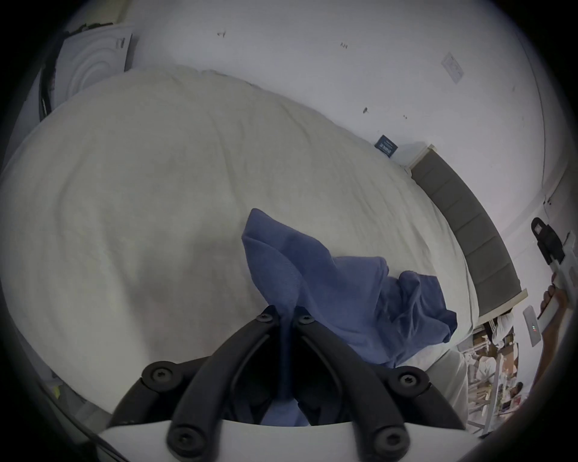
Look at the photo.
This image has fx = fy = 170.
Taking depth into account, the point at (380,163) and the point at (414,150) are 67.5 centimeters apart.
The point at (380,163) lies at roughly 71.6 centimeters from the camera.
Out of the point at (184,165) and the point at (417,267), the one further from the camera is the point at (417,267).
